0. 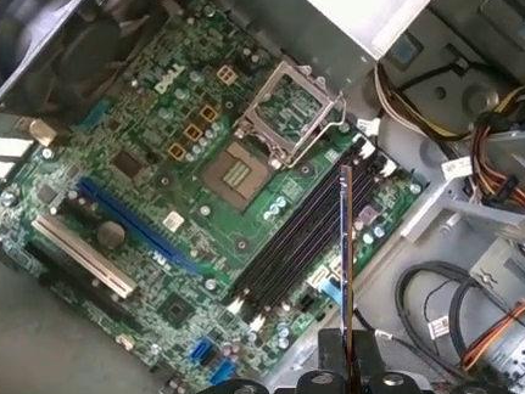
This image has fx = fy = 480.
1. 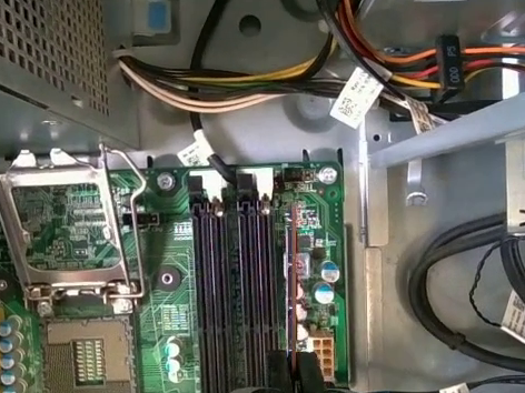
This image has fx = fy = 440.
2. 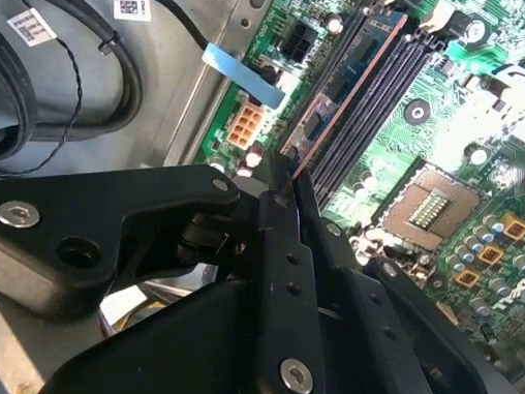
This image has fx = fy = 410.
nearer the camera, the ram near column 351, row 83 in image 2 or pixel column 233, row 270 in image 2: pixel column 233, row 270 in image 2
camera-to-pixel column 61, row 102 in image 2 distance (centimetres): 19.5
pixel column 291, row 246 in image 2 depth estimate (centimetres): 9.9
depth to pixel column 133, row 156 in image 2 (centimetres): 21.1
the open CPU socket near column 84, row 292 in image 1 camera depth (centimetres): 18.9
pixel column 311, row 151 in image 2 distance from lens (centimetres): 14.9
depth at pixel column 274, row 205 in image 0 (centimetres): 36.6
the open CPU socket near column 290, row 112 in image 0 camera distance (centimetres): 36.2
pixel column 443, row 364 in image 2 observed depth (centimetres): 9.2
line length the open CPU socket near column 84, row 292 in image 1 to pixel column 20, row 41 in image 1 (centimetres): 11.7
